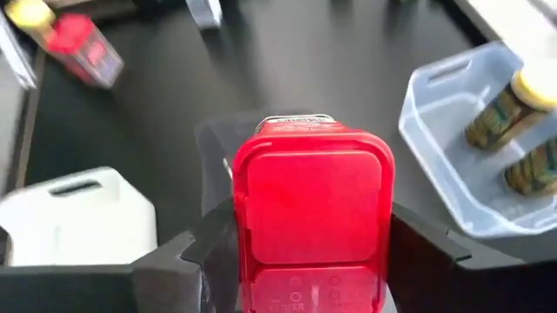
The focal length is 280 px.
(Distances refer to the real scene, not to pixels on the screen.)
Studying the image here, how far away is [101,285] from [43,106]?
1.939 ft

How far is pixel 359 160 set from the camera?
0.08 metres

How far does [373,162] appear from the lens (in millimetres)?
80

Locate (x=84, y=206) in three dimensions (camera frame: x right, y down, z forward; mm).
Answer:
(-248, 61, 353)

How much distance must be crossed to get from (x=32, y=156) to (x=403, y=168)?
0.55m

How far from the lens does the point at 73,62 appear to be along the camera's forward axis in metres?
0.43

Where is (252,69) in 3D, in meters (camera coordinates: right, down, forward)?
(-0.047, -0.147, 0.467)

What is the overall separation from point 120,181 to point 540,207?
0.47 m

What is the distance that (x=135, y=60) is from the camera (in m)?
0.50

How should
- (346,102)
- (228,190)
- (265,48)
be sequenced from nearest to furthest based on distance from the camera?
(228,190) < (346,102) < (265,48)

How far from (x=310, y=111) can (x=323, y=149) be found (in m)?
0.35

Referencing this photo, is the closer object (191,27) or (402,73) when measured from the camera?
(402,73)

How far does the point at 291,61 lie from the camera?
18.35 inches

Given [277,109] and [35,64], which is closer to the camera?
[277,109]

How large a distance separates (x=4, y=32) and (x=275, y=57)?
17.57 inches

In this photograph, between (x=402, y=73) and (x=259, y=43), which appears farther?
(x=259, y=43)

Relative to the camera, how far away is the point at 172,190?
384 millimetres

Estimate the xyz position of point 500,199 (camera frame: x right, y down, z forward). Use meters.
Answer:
(0.263, 0.050, 0.334)

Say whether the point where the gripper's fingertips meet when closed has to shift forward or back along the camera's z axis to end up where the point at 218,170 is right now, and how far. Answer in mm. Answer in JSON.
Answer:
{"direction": "forward", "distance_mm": 282}

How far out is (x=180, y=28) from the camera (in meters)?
0.53

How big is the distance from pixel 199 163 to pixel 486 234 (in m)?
0.36

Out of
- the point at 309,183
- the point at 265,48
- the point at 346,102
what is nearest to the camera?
the point at 309,183

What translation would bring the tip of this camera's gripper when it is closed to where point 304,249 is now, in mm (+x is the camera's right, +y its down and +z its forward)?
(-4, 9, -25)

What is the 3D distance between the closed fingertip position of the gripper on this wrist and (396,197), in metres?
0.28

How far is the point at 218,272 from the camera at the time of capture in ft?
0.24

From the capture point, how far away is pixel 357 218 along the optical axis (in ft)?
0.27

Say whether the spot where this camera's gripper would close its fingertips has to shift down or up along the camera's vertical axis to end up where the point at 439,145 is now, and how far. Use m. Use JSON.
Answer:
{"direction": "up", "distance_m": 0.035}
